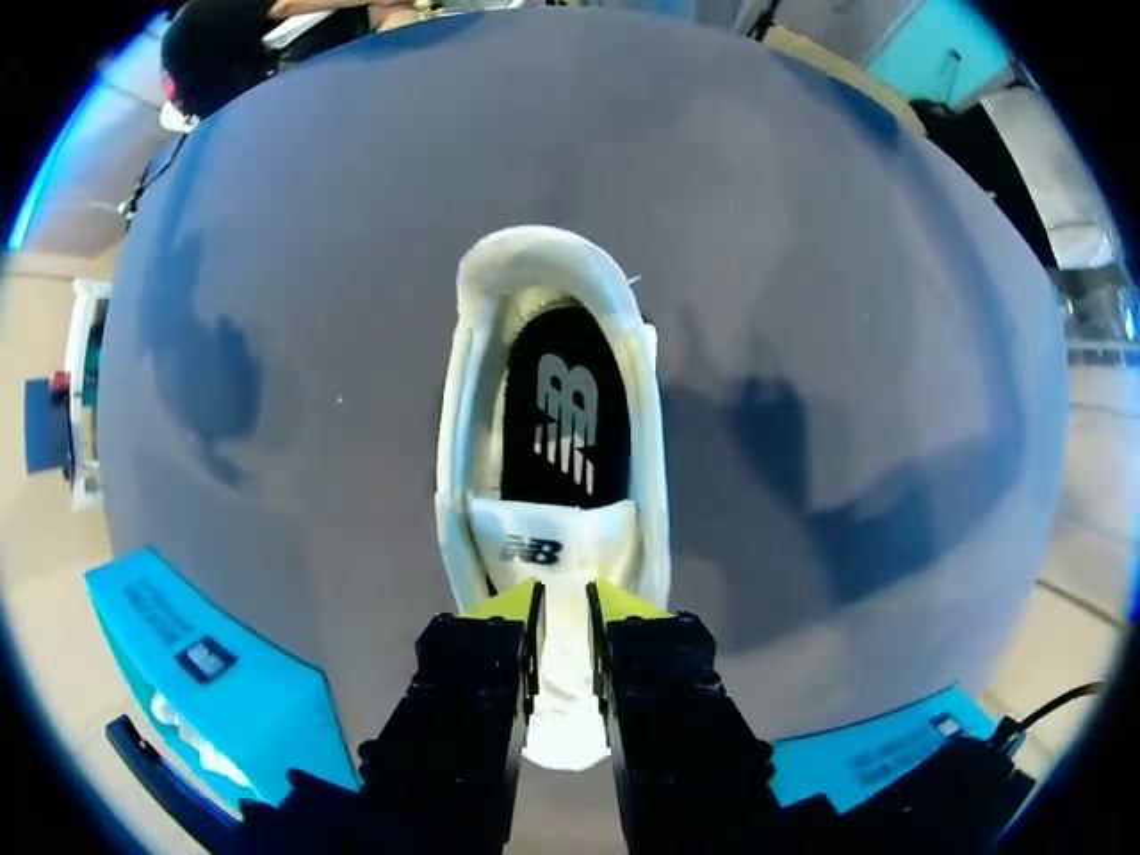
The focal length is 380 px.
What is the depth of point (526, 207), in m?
0.194
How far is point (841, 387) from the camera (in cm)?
19.3
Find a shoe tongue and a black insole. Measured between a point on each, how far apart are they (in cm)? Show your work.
Shoe tongue: pixel (563, 547), depth ≈ 11.2 cm
Black insole: pixel (563, 408), depth ≈ 16.3 cm
Offset in the image plane ≈ 4.6 cm
Depth offset = 16.3 - 11.2 = 5.1 cm
Distance = sqrt(offset in the image plane^2 + depth offset^2) = sqrt(4.6^2 + 5.1^2) = 6.9 cm
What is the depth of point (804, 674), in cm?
21.0
